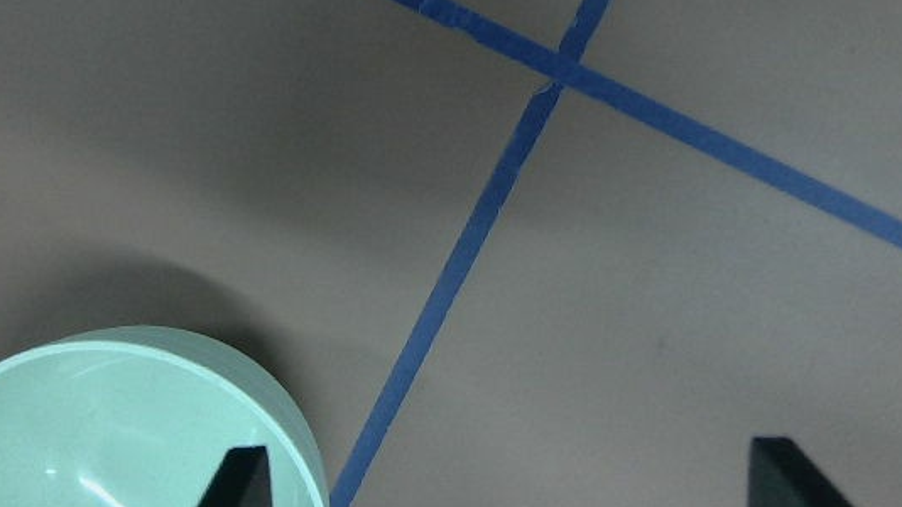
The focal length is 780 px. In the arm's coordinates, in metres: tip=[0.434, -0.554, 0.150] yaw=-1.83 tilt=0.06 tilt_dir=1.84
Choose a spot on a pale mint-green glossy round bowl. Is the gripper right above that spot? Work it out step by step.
Pale mint-green glossy round bowl: pixel (73, 458)
Spot straight below the gripper: (499, 262)
Error right in the image ≈ -0.176 m
Error up in the image ≈ -0.079 m
Image right, in the arm's axes = (cos(yaw), sin(yaw)) = (cos(-1.83), sin(-1.83)) = (-0.256, -0.967)
Image up, in the arm's axes = (-sin(yaw), cos(yaw)) = (0.967, -0.256)
Move = error right × image right + error up × image up = -0.176 × (-0.256, -0.967) + (-0.079) × (0.967, -0.256) = (-0.031, 0.190) m
Target = tip + move = (0.434, -0.554) + (-0.031, 0.190) = (0.403, -0.364) m
Distance to move = √((-0.031)² + 0.190²) = 0.193 m
Lined up (within 0.02 m)? 0.193 ≥ 0.02, so no
